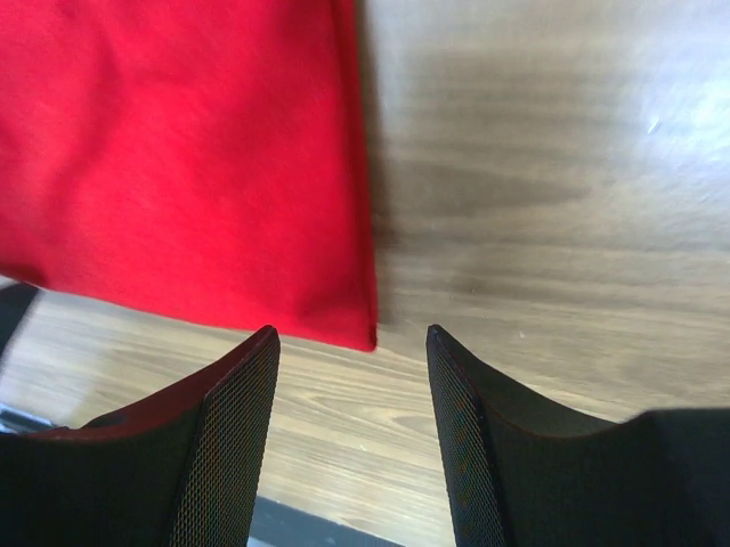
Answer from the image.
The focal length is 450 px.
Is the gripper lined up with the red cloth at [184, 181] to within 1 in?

No

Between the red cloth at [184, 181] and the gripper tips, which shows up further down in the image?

The gripper tips

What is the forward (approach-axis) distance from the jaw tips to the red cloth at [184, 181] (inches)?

1.4 in

